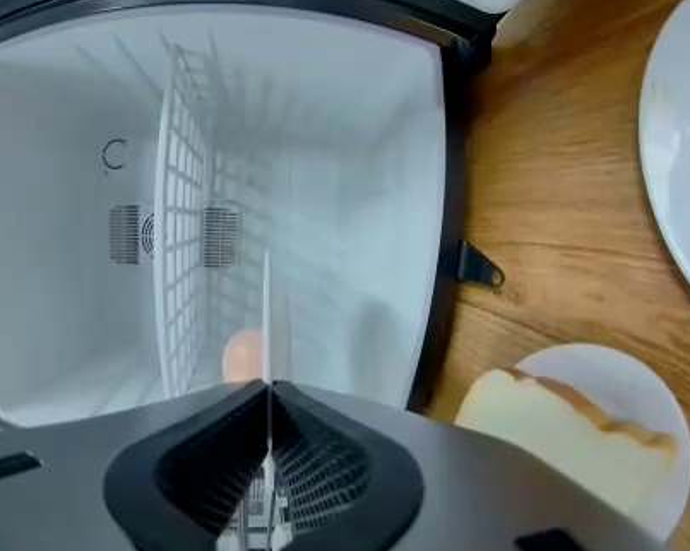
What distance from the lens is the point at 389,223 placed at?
0.854ft

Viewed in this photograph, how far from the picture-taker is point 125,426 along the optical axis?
0.168 feet

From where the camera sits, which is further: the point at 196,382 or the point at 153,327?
the point at 153,327

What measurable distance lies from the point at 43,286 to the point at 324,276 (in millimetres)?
390

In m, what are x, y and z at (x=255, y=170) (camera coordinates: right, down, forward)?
(-0.123, -0.154, 0.339)

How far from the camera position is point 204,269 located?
0.34 metres

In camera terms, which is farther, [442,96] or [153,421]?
[442,96]

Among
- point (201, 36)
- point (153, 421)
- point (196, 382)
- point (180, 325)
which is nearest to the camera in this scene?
point (153, 421)

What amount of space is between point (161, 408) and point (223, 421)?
0.02 meters

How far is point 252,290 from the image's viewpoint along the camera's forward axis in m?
0.37

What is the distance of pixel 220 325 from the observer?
1.196 ft

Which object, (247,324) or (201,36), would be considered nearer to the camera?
(201,36)

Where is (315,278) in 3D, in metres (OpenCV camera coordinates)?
(-0.044, 0.004, 0.399)

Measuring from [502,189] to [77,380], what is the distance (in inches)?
19.29

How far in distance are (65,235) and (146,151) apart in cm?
16.6

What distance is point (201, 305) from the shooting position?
1.121 feet

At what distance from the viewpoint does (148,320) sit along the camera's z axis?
0.32 metres

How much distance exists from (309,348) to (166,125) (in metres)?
0.37

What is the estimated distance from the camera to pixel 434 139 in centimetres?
19.9

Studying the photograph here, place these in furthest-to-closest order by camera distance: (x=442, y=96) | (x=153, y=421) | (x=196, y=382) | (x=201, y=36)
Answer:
(x=196, y=382)
(x=442, y=96)
(x=201, y=36)
(x=153, y=421)

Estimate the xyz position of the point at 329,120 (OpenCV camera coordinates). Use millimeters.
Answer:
(-12, -203, 310)

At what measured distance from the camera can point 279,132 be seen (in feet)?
1.09

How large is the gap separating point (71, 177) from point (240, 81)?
0.862 feet
